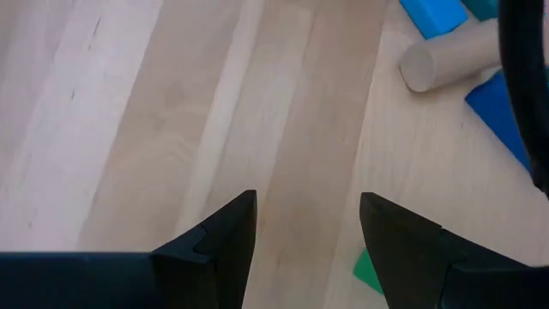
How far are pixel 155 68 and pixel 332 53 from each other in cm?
11.1

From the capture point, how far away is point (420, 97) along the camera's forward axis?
18.5cm

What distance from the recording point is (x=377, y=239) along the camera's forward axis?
90 millimetres

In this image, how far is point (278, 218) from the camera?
0.537 feet

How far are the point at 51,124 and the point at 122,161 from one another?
0.147ft

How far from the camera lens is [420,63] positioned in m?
0.169

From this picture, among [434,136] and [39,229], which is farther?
[434,136]

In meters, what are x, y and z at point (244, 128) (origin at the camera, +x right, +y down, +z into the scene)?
(-0.019, -0.018, 0.168)

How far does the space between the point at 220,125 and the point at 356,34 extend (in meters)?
0.109

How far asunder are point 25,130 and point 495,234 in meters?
0.290

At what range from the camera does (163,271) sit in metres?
0.040

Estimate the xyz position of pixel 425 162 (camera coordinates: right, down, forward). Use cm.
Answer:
(9.6, 0.3, 17.9)

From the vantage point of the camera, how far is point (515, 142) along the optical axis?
18.2cm

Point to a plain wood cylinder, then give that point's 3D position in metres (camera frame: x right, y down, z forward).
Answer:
(446, 62), at (0.099, -0.056, 0.161)

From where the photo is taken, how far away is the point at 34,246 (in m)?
0.147

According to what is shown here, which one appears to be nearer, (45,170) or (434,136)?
(45,170)

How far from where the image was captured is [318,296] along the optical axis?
0.527ft
